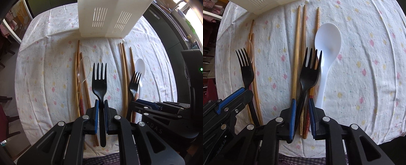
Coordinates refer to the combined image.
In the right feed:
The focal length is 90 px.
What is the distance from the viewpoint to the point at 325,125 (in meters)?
0.075

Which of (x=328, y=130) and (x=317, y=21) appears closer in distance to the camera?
(x=328, y=130)

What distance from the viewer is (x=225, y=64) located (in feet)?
0.641

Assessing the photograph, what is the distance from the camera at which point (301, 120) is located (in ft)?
0.470

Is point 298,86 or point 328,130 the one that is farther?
point 298,86

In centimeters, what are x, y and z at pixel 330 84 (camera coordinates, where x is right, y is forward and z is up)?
(3.8, 13.2, -0.4)

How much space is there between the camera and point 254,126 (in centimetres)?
6.7

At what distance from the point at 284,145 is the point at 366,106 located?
0.174m

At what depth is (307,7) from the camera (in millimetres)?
126

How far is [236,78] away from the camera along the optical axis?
0.601ft

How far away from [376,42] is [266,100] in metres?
0.217

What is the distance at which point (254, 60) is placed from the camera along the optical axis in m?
0.163

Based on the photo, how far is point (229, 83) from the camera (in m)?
0.195

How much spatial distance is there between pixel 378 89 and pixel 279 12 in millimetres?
223

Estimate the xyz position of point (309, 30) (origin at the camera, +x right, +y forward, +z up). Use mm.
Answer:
(8, 131, 82)

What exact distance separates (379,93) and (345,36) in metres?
0.103

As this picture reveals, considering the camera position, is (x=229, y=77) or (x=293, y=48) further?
(x=229, y=77)

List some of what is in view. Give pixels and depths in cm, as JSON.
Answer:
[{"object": "white spoon", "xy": [328, 43], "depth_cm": 12.5}, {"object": "flowered tablecloth", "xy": [376, 70], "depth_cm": 11.0}]
